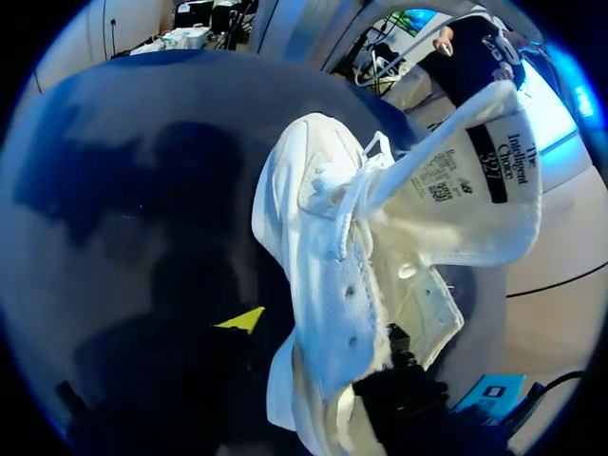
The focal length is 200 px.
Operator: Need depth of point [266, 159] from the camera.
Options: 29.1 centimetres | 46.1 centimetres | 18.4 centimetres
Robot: 18.4 centimetres
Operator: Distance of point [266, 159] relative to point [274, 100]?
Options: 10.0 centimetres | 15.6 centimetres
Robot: 10.0 centimetres
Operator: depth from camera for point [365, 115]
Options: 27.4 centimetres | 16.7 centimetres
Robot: 27.4 centimetres
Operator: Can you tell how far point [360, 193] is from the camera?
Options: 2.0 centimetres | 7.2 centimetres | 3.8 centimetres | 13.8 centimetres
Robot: 7.2 centimetres
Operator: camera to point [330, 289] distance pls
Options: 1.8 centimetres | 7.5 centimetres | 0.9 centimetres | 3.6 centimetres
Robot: 7.5 centimetres
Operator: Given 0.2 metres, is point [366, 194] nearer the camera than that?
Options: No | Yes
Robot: Yes
